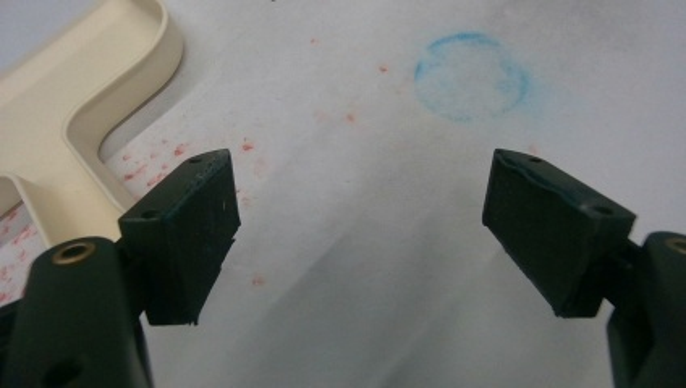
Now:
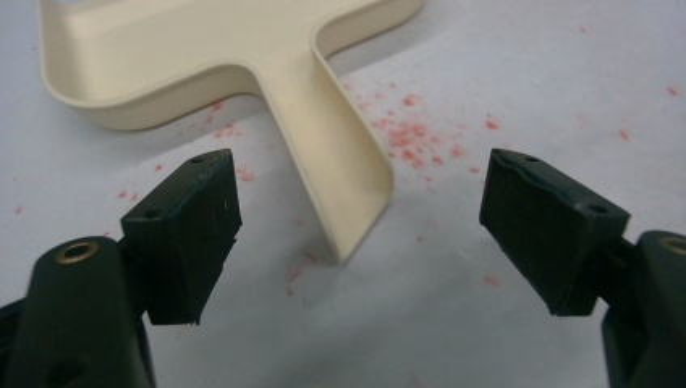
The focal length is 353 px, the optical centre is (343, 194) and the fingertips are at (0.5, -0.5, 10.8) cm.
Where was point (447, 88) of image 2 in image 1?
[209, 127]
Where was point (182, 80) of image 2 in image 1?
out of view
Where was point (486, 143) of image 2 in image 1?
[243, 165]
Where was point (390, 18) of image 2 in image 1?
[151, 83]
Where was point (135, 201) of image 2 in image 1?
out of view
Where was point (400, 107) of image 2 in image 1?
[172, 159]
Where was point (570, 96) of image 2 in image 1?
[307, 99]
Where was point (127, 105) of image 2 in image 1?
out of view
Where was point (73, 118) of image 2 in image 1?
out of view
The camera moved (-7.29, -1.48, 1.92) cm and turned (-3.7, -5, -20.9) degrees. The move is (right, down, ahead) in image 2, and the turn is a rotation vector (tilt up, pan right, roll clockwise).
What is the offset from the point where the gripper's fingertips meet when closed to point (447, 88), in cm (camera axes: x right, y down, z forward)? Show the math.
In image 1: (209, 127)
Lens distortion: small
Corrected for the turn = (209, 127) rotated by (3.7, 5, 20.9) degrees = (277, 68)
Shift in x = 277 - 447 = -170 px
Pixels from centre = 277 - 343 = -66 px
Depth = (focal length * move right - pixels from centre * move ahead) / shift = (353 * (-7.29) - (-66) * 1.92) / (-170) = (-2573.37 - (-126.72)) / (-170) = -2446.65 / (-170) = 14.4 cm
Right of the camera = (x - centre x) * depth / focal length = (447 - 343) * 14.4 / 353 = 4.2 cm
Down from the camera = (y - centre y) * depth / focal length = (88 - 194) * 14.4 / 353 = -4.3 cm
From the fingertips = (right, down, depth) - fingertips = (4.2, -4.3, 14.4) - (0.5, -0.5, 10.8) = (3.7, -3.8, 3.6) cm
If I closed now, would that point be between the fingertips? no
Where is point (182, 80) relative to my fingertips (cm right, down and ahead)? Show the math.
In image 1: out of view, so can't triangulate
Estimated depth ~ 13.1 cm
Right of the camera = (x - centre x) * depth / focal length = (182 - 343) * 13.1 / 353 = -6.0 cm
Down from the camera = (y - centre y) * depth / focal length = (80 - 194) * 13.1 / 353 = -4.2 cm
From the fingertips = (right, down, depth) - fingertips = (-6.0, -4.2, 13.1) - (0.5, -0.5, 10.8) = (-6.5, -3.7, 2.3) cm
If I closed now, would that point be between the fingertips? no
